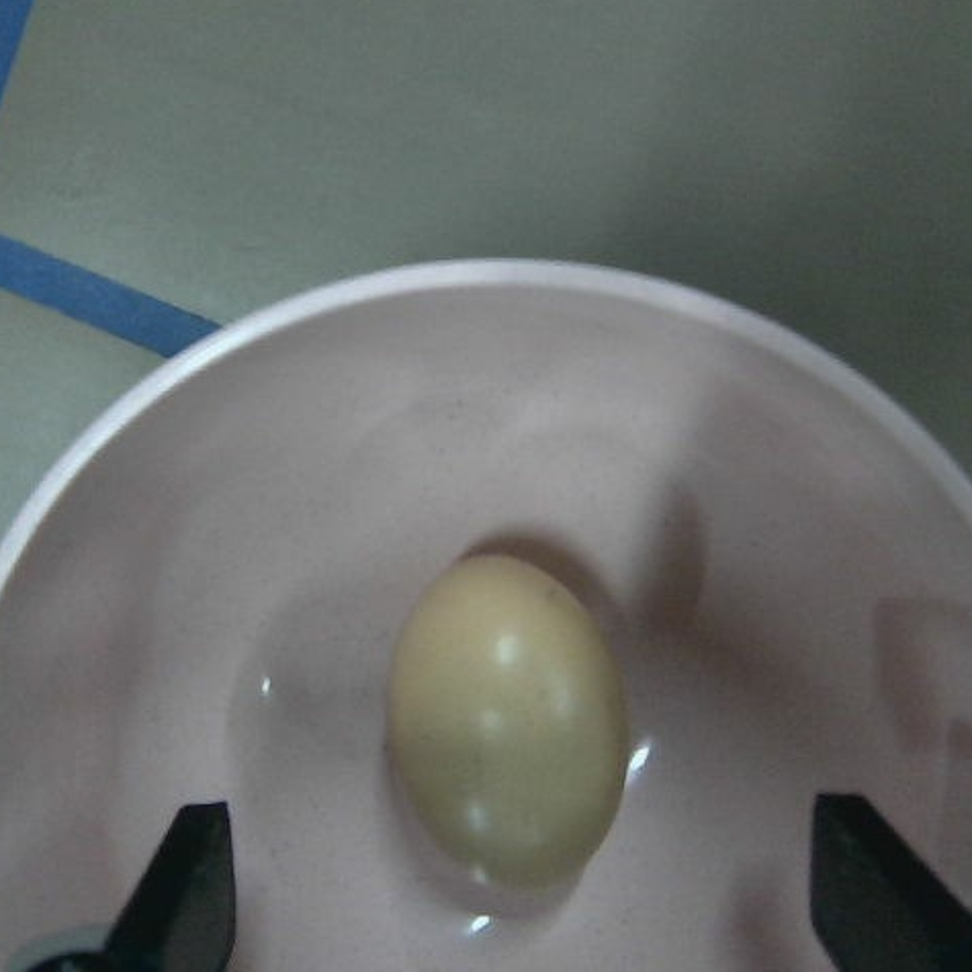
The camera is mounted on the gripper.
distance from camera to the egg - 6 inches.
